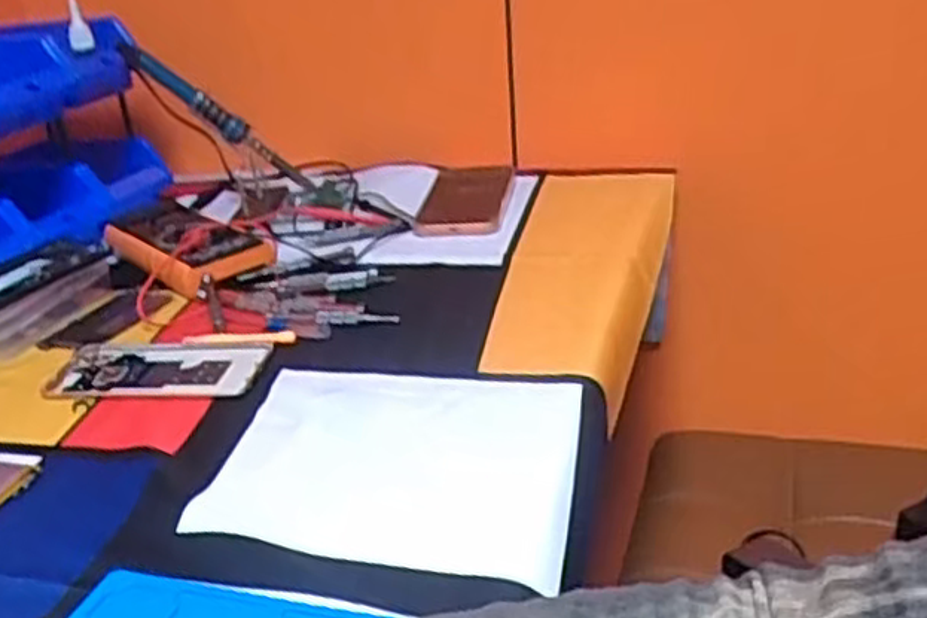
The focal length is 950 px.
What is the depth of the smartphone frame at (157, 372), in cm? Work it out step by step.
Endpoints: (58, 372), (260, 370)
True size ≈ 14.6 cm
Apparent size = √((260 - 58)² + (372 - 370)²) = 202 px
Depth = focal length × true size / apparent size = 950 × 14.6 / 202 = 68.7 cm
